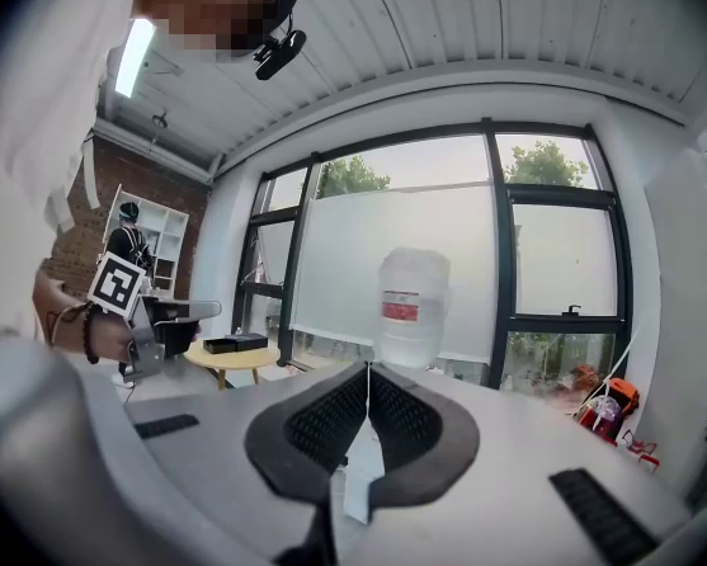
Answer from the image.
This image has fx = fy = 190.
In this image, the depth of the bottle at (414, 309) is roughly 625 millimetres.
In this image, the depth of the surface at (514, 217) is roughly 906 millimetres.
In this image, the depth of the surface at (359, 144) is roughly 1569 millimetres.
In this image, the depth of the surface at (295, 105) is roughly 1443 millimetres.
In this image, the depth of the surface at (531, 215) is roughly 855 millimetres.
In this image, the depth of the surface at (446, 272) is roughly 636 millimetres.
